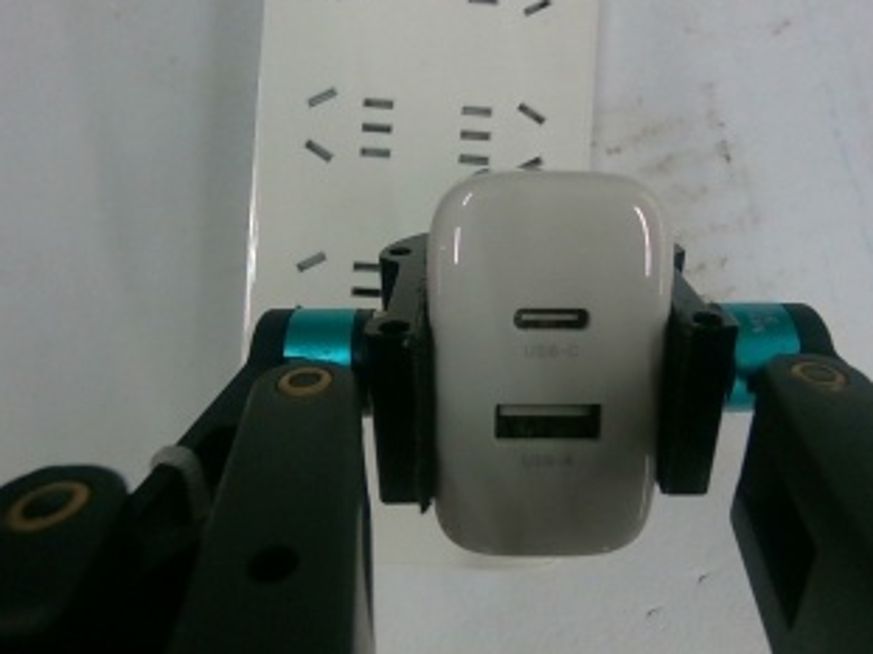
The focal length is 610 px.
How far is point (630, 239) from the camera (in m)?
0.09
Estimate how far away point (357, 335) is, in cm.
9.3
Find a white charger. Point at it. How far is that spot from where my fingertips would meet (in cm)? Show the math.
Where the fingertips would meet: pixel (524, 352), depth: about 11.2 cm
White charger: pixel (548, 262), depth: about 8.9 cm
Forward = object depth - fingertip depth = 8.9 - 11.2 = -2.3 cm
Right of the fingertips: about 0.2 cm
Down from the fingertips: about -1.4 cm
Straight-line distance = sqrt(forward^2 + right^2 + down^2) = sqrt((-2.3)^2 + 0.2^2 + (-1.4)^2) = 2.7 cm
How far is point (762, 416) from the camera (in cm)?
7.8
